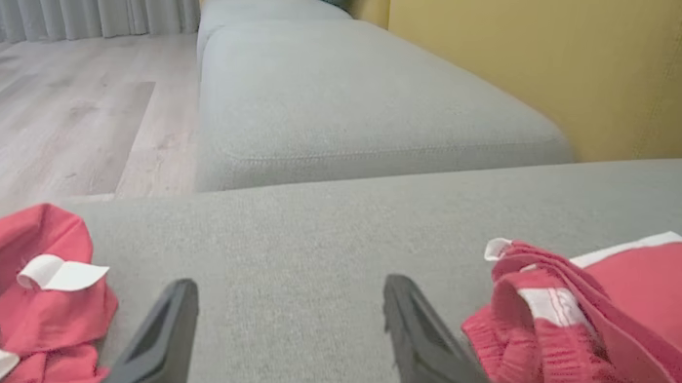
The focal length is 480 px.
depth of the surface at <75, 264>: 28 centimeters
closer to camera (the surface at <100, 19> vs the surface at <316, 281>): the surface at <316, 281>
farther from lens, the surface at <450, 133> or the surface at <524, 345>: the surface at <450, 133>
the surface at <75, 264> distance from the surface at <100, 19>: 378 centimeters
